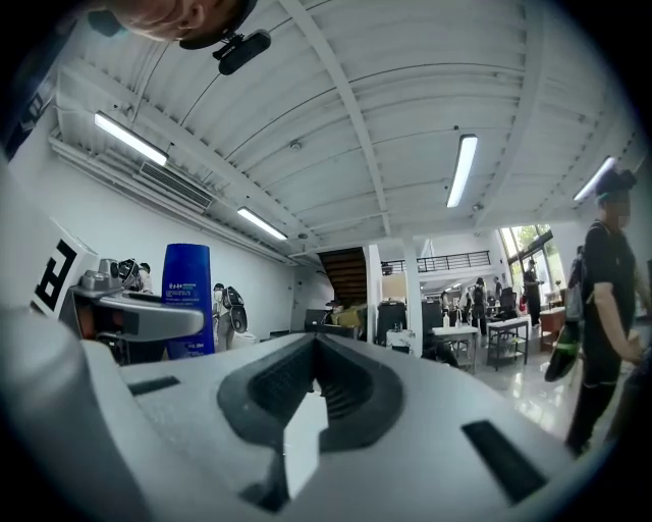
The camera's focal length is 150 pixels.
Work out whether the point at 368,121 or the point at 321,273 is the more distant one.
point at 321,273

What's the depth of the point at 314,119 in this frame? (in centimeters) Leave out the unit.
121

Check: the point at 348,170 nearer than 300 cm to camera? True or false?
true

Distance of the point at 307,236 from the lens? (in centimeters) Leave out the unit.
293

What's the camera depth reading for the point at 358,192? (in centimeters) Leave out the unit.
219

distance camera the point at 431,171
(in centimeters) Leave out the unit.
162

